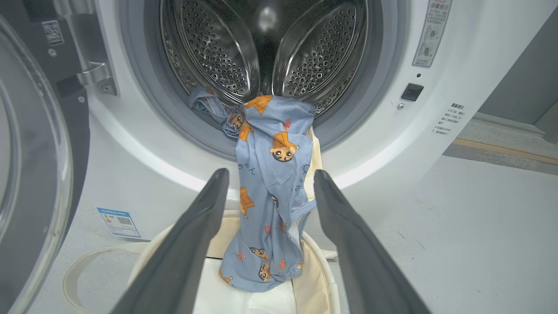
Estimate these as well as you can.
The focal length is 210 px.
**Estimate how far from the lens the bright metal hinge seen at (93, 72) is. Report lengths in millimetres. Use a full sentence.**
Looking through the camera, the bright metal hinge seen at (93, 72) is about 250 mm away.

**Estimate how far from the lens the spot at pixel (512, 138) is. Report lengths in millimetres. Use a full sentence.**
Looking through the camera, the spot at pixel (512, 138) is about 1186 mm away.

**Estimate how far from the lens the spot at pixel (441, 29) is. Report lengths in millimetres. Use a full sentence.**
Looking through the camera, the spot at pixel (441, 29) is about 238 mm away.

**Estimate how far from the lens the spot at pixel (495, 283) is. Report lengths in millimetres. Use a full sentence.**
Looking through the camera, the spot at pixel (495, 283) is about 621 mm away.

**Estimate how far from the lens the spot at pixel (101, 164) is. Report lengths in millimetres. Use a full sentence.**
Looking through the camera, the spot at pixel (101, 164) is about 358 mm away.

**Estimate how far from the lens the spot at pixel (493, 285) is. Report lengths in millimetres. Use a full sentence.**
Looking through the camera, the spot at pixel (493, 285) is about 614 mm away.

